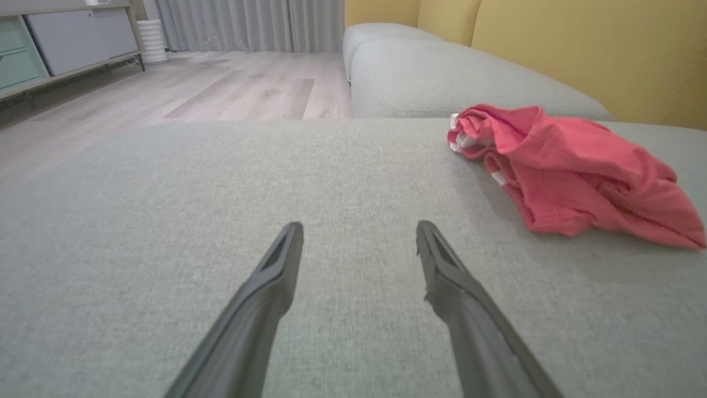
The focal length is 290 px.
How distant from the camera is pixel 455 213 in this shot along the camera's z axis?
0.713ft

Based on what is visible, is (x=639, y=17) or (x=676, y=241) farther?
(x=639, y=17)

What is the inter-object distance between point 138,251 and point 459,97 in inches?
24.29

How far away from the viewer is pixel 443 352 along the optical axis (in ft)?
0.459

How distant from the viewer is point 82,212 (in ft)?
0.744

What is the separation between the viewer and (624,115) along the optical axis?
64.2 centimetres

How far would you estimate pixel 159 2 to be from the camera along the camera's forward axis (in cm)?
301.6

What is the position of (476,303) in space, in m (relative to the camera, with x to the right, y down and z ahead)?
(0.031, 0.026, 0.071)

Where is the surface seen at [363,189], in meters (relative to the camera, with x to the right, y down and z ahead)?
(0.009, -0.008, 0.242)

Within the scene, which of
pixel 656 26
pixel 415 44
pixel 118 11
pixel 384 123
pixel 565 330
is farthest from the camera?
pixel 118 11

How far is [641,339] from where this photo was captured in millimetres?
143

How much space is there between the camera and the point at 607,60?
690 mm

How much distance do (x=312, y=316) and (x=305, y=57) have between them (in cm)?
334.2

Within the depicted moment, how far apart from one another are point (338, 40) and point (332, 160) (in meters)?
3.527

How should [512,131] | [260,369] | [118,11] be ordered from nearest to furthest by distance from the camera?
[260,369] < [512,131] < [118,11]

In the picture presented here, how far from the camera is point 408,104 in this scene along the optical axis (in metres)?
0.609

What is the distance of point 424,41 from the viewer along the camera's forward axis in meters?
1.269

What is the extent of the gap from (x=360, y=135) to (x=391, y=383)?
267mm

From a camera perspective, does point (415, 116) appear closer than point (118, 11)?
Yes

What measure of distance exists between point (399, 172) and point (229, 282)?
0.552 ft

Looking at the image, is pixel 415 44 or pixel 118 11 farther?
pixel 118 11

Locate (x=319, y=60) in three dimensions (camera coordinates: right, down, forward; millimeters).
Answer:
(-335, -1387, 2907)

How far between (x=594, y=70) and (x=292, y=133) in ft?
2.754
